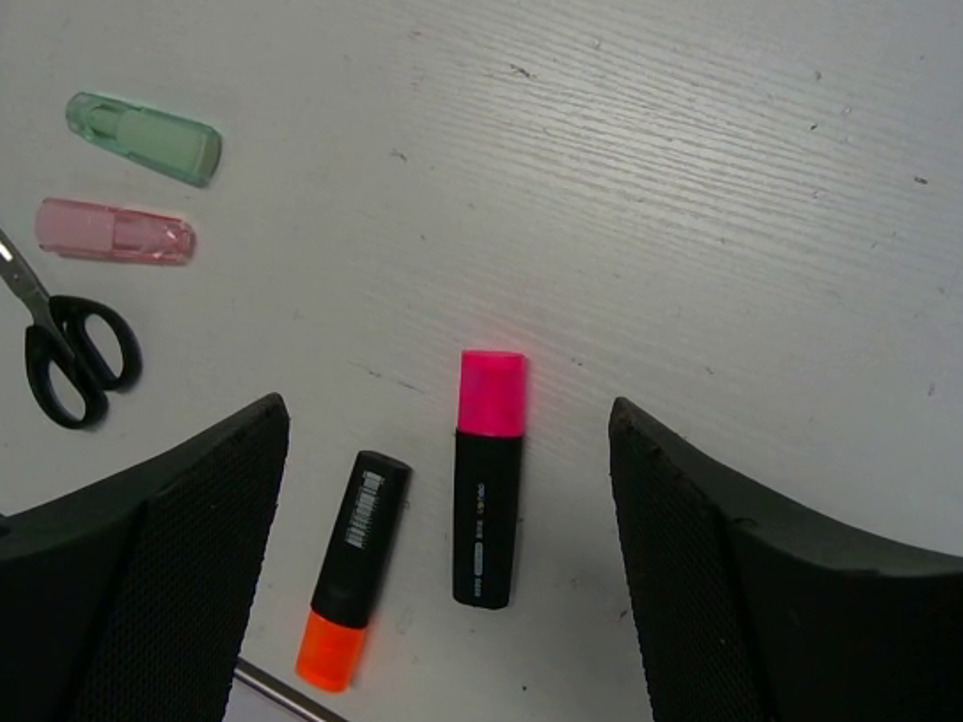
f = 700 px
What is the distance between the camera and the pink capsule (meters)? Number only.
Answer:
0.33
